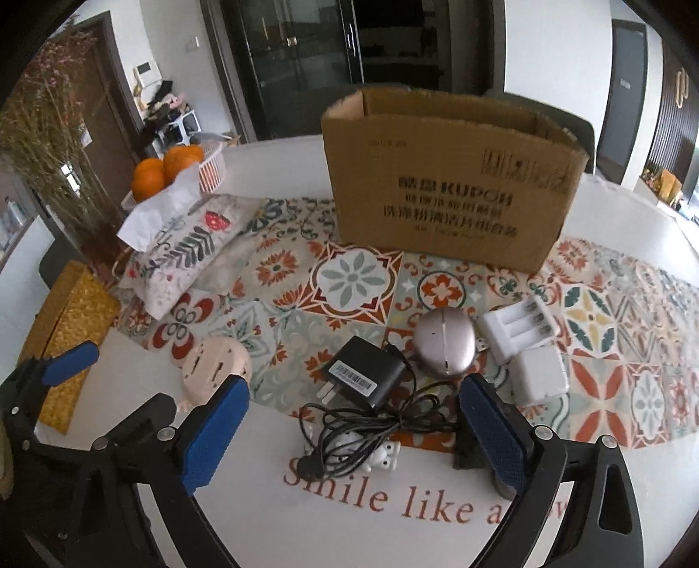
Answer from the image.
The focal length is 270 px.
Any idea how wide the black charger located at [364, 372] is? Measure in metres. About 0.051 metres.
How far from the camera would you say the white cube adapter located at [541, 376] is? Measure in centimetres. 16.5 centimetres from the camera.
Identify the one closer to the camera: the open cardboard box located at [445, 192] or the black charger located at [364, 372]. Should be the black charger.
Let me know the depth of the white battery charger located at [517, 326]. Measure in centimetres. Somewhere near 21.4 centimetres.
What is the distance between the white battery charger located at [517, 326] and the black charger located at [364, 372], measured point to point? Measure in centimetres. About 14.8 centimetres, straight-line.
